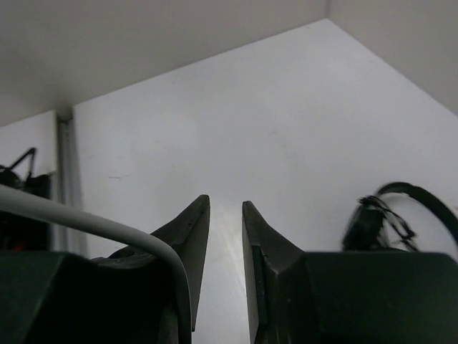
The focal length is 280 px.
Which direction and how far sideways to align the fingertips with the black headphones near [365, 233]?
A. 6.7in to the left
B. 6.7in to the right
B. 6.7in to the right
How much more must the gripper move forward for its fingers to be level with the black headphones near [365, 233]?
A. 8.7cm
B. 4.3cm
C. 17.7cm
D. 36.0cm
A. 8.7cm
